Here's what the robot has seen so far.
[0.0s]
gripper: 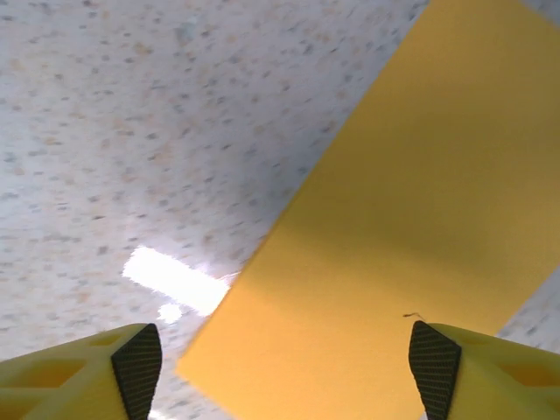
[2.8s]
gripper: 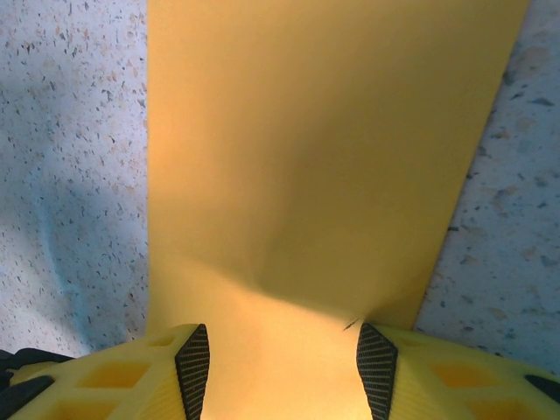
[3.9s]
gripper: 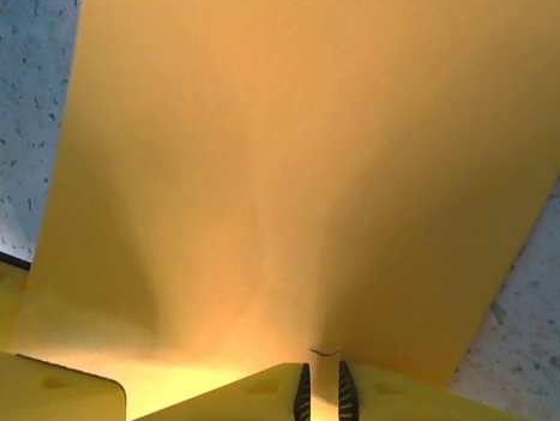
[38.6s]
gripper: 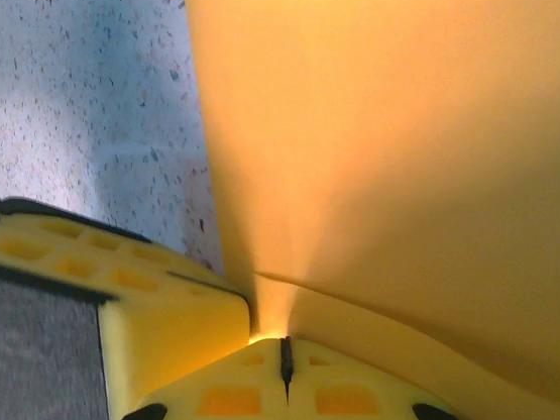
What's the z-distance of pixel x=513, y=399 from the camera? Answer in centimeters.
6.1 centimetres.
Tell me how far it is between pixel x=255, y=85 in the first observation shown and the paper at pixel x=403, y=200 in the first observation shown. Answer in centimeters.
7.1 centimetres.
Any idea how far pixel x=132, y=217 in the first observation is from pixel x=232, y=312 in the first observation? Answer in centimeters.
5.8 centimetres.
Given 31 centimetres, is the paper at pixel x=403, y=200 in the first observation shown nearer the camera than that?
Yes.
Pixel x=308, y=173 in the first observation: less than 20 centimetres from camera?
Yes.
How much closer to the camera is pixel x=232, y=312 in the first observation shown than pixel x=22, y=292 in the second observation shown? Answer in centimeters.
6.8 centimetres.
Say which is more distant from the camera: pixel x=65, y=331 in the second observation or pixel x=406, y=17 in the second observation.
Pixel x=65, y=331 in the second observation.
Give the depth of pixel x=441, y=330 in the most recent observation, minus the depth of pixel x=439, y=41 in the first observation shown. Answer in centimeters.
-5.3 centimetres.
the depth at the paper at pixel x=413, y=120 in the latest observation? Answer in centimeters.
6.4 centimetres.
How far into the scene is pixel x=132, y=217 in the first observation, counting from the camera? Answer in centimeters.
14.2 centimetres.
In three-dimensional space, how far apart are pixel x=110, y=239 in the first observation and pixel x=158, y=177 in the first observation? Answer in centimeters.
3.5 centimetres.
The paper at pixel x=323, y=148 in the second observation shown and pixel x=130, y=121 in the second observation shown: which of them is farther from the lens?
Pixel x=130, y=121 in the second observation shown.
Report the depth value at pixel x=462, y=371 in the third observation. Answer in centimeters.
8.6 centimetres.
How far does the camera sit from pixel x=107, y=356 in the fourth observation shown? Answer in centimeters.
7.2 centimetres.
